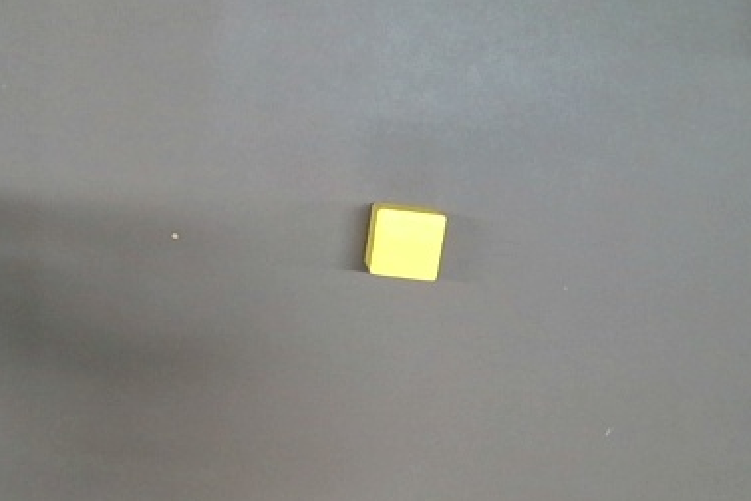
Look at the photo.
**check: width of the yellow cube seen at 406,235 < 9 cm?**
yep

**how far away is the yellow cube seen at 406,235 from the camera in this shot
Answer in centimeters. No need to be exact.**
The yellow cube seen at 406,235 sits about 55 cm away.

